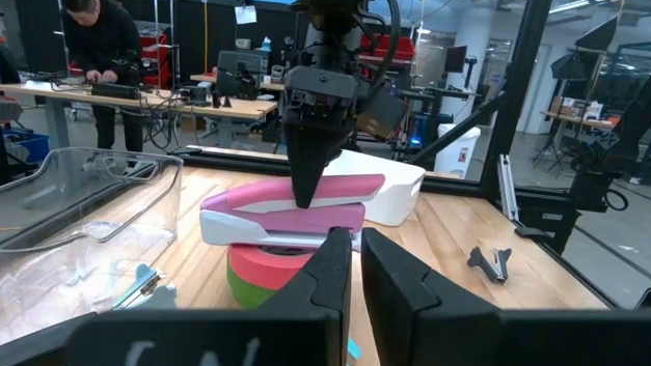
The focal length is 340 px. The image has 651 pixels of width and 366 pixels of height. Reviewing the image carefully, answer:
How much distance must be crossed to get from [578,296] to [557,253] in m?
0.119

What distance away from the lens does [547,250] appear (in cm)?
55.5

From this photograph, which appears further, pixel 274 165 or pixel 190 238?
pixel 274 165

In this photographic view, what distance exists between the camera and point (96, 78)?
230.7 centimetres

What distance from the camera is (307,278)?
0.070m

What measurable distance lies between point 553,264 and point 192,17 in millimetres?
5820

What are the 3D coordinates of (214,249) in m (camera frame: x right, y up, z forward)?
(-0.150, -0.090, 0.452)

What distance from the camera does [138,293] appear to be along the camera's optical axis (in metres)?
0.327

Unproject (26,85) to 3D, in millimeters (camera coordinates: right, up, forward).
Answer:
(-1901, 620, 2127)

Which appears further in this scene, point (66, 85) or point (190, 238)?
point (66, 85)

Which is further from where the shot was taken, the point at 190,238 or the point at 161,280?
the point at 190,238

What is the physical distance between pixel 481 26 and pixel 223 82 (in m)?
3.432

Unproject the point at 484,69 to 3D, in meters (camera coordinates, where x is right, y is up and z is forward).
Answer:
(2.079, 1.481, 4.382)

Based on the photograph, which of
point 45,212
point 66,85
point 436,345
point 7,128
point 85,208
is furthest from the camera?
point 7,128

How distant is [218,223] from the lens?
310 mm

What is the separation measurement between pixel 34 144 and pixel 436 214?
3.725 m

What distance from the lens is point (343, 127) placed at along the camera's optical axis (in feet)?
0.963

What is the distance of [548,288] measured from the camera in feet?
1.461

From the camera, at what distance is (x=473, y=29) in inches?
168.66

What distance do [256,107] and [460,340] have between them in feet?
8.041

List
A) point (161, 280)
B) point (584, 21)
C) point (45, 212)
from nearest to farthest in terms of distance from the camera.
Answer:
point (161, 280) < point (45, 212) < point (584, 21)

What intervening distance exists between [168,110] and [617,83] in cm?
571.9

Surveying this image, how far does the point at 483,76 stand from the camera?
14.433 feet
